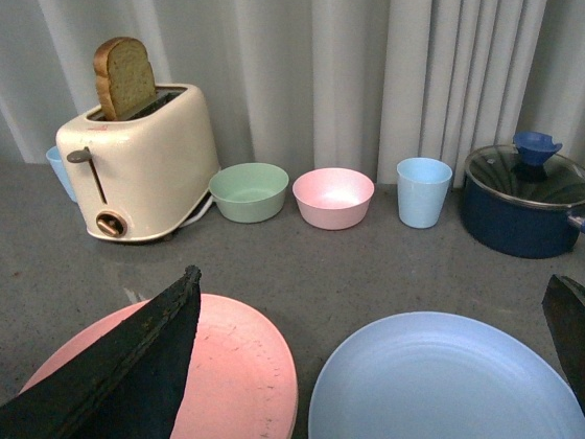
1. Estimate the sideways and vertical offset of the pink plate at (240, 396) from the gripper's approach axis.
89 millimeters to the left and 260 millimeters down.
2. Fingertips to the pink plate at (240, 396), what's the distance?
311 millimeters.
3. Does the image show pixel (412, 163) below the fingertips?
No.
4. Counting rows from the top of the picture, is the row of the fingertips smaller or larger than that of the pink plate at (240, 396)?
Smaller.
